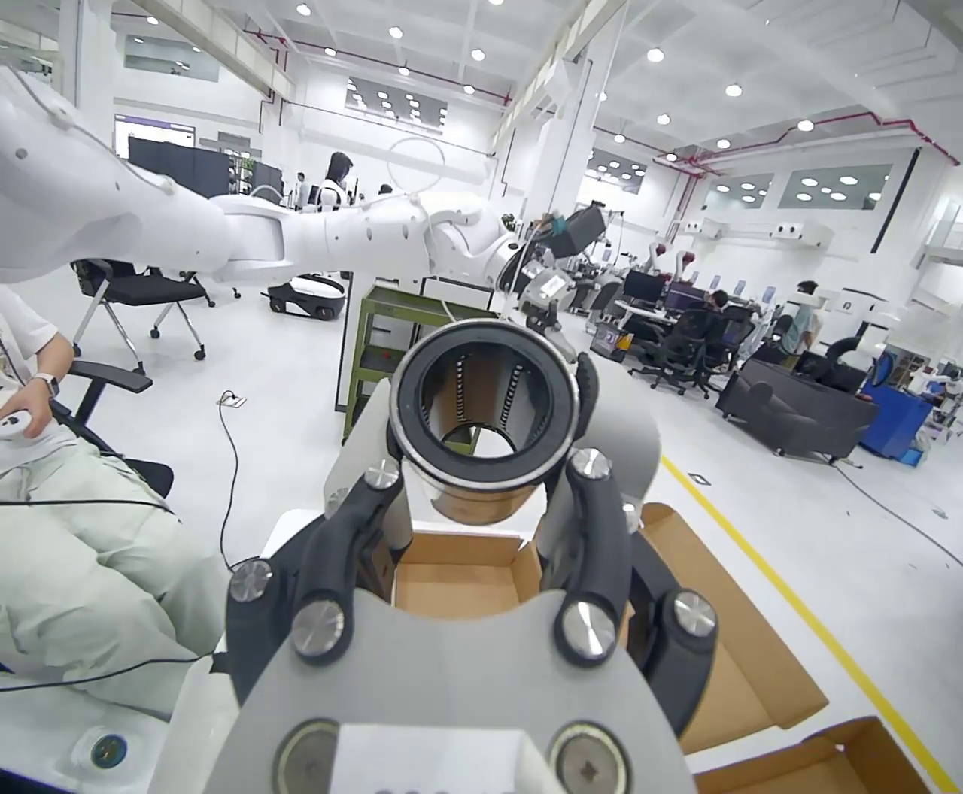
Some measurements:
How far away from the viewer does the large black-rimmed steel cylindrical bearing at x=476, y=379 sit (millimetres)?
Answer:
117 millimetres from the camera.
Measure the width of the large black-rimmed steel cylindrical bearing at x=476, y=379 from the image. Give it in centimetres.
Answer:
About 4.9 centimetres across.
